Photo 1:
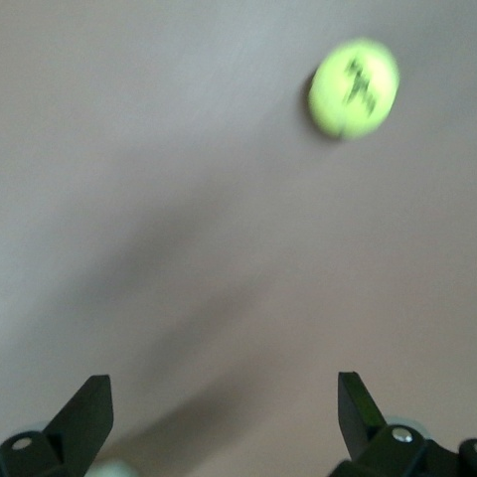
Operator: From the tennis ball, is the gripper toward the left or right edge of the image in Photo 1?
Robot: Left.
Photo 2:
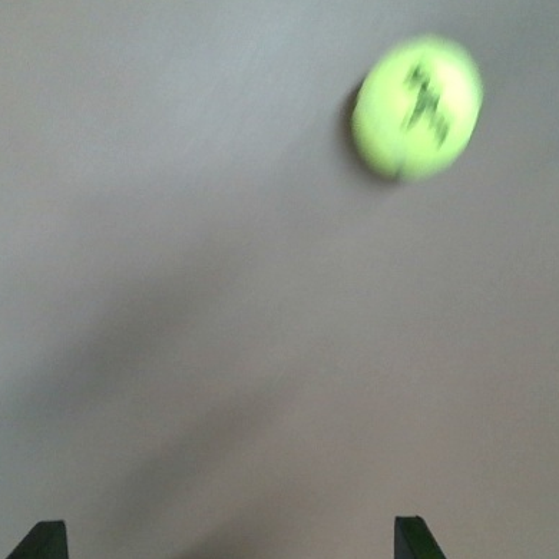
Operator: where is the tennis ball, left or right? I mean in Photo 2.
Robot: Right.
